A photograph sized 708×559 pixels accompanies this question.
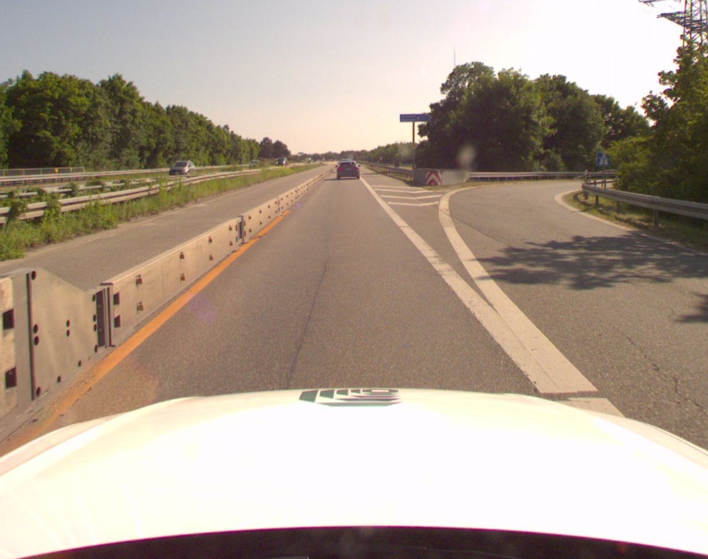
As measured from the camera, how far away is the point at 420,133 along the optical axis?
70784 mm

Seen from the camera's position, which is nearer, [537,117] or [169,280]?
[169,280]

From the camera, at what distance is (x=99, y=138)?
5569 cm

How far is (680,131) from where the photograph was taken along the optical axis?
79.4 ft

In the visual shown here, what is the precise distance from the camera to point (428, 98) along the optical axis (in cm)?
5520

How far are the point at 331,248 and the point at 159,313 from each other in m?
4.78

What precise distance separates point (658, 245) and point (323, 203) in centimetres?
1236

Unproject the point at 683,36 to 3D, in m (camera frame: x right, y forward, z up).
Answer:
(13.15, 23.08, 9.51)

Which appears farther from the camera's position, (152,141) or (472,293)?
(152,141)

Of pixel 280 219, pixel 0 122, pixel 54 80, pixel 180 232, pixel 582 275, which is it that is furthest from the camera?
pixel 54 80

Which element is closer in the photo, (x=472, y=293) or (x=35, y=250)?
(x=472, y=293)

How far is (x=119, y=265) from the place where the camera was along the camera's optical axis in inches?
375

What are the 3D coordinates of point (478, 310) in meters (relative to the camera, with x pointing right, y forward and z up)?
(1.26, 6.35, -0.28)

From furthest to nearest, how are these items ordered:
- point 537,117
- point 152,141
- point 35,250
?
1. point 152,141
2. point 537,117
3. point 35,250

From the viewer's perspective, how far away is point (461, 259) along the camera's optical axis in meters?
9.45

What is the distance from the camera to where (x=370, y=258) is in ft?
31.6

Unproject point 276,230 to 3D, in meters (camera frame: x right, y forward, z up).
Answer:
(-1.79, 13.86, 1.14)

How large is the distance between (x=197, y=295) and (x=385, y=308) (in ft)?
7.56

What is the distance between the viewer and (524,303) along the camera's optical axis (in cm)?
668

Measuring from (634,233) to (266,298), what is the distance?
379 inches

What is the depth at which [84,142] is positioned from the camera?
180 ft

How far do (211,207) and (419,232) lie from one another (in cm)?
1159

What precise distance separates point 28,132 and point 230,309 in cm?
5206
